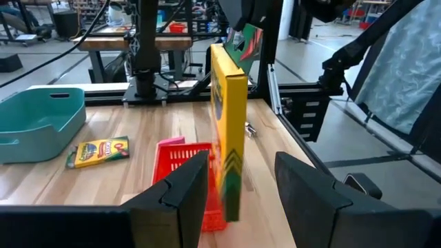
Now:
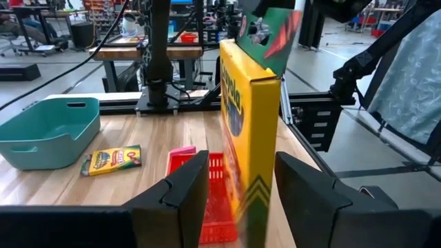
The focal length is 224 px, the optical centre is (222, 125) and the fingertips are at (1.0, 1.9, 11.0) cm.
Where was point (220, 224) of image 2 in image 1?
[209, 213]
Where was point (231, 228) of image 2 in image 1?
[219, 216]
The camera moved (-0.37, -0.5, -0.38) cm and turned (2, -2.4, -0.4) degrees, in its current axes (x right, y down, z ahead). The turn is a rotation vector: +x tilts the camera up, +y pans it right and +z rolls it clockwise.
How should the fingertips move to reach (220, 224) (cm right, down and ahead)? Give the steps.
Match in image 1: (209, 213)
Lens distortion: small
Without the rotation = (209, 213) rotated by (-2, 2.4, 0.4) degrees = (218, 222)
Parallax in x = 218 - 220 = -2 px, too small to triangulate
Depth by eye ≈ 29.9 cm
Right of the camera = (x - centre x) * depth / focal length = (220 - 222) * 29.9 / 224 = -0.3 cm
Down from the camera = (y - centre y) * depth / focal length = (224 - 125) * 29.9 / 224 = 13.2 cm
Offset = (right, down, depth) - fingertips = (-0.3, 13.2, 29.9) - (1.0, 1.9, 11.0) = (-1.3, 11.3, 18.9) cm
Between the fingers? no
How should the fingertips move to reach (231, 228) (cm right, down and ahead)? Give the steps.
Match in image 1: (219, 216)
Lens distortion: small
Without the rotation = (219, 216) rotated by (-2, 2.4, 0.4) degrees = (228, 225)
Parallax in x = 228 - 231 = -3 px, too small to triangulate
Depth by eye ≈ 30.9 cm
Right of the camera = (x - centre x) * depth / focal length = (231 - 222) * 30.9 / 224 = 1.2 cm
Down from the camera = (y - centre y) * depth / focal length = (228 - 125) * 30.9 / 224 = 14.2 cm
Offset = (right, down, depth) - fingertips = (1.2, 14.2, 30.9) - (1.0, 1.9, 11.0) = (0.2, 12.3, 19.9) cm
Between the fingers? no
